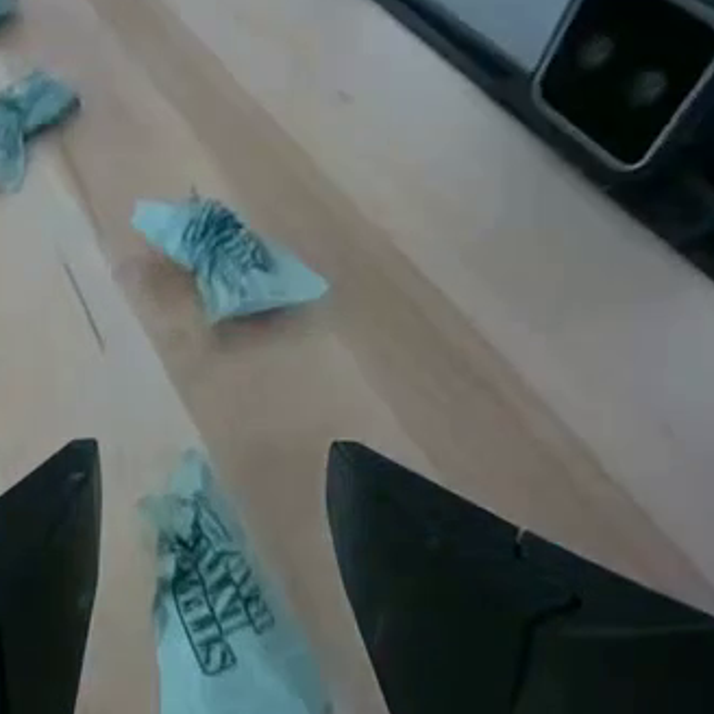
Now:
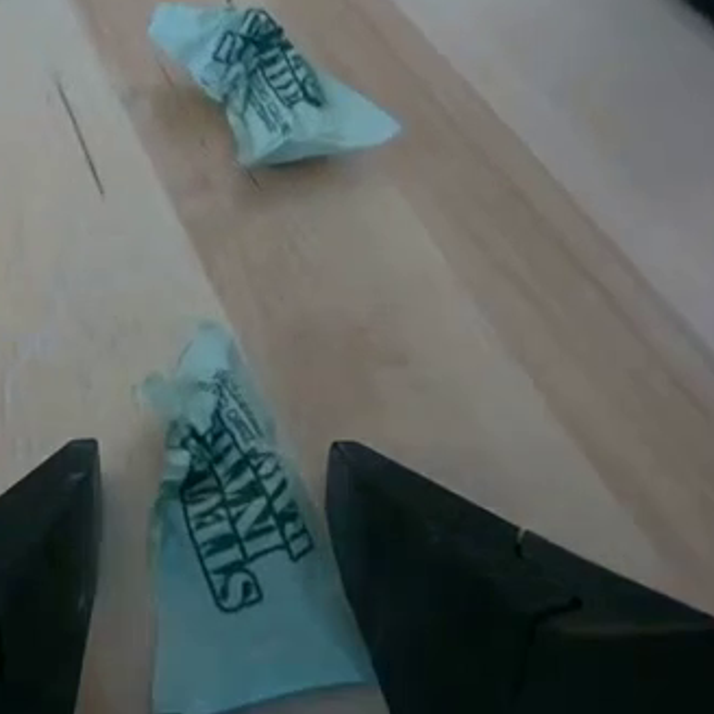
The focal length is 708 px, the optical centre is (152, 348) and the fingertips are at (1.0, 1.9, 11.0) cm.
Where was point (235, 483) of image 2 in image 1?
[211, 576]
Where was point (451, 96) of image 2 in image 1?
[375, 252]
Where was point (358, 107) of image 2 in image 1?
[296, 270]
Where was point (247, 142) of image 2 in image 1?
[213, 302]
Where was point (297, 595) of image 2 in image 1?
[262, 659]
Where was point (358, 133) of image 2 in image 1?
[297, 291]
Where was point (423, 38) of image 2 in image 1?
[350, 204]
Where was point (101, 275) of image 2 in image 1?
[104, 416]
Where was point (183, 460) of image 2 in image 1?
[172, 561]
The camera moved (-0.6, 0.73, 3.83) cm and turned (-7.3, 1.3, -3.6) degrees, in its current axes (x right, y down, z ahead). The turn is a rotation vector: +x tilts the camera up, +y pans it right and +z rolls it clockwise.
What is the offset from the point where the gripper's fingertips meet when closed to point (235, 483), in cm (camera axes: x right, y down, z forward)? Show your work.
Match in image 1: (211, 576)
Lens distortion: small
Corrected for the turn = (211, 576) rotated by (7.3, -1.3, 3.6) degrees = (182, 482)
Parallax in x = 182 - 235 = -53 px
Pixels from centre = 182 - 152 = 30 px
Depth = (focal length * move right - pixels from centre * move ahead) / parallax = (708 * (-0.6) - 30 * 3.83) / (-53) = (-424.8 - 114.9) / (-53) = -539.7 / (-53) = 10.2 cm
Right of the camera = (x - centre x) * depth / focal length = (235 - 152) * 10.2 / 708 = 1.2 cm
Down from the camera = (y - centre y) * depth / focal length = (483 - 348) * 10.2 / 708 = 1.9 cm
From the fingertips = (right, down, depth) - fingertips = (1.2, 1.9, 10.2) - (1.0, 1.9, 11.0) = (0.2, 0.0, -0.8) cm
Between the fingers? yes
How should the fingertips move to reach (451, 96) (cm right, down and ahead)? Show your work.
Match in image 1: (375, 252)
Lens distortion: small
Corrected for the turn = (375, 252) rotated by (7.3, -1.3, 3.6) degrees = (371, 173)
Parallax in x = 371 - 451 = -80 px
Pixels from centre = 371 - 152 = 219 px
Depth = (focal length * move right - pixels from centre * move ahead) / parallax = (708 * (-0.6) - 219 * 3.83) / (-80) = (-424.8 - 838.77) / (-80) = -1263.57 / (-80) = 15.8 cm
Right of the camera = (x - centre x) * depth / focal length = (451 - 152) * 15.8 / 708 = 6.7 cm
Down from the camera = (y - centre y) * depth / focal length = (96 - 348) * 15.8 / 708 = -5.6 cm
From the fingertips = (right, down, depth) - fingertips = (6.7, -5.6, 15.8) - (1.0, 1.9, 11.0) = (5.7, -7.5, 4.8) cm
Between the fingers? no
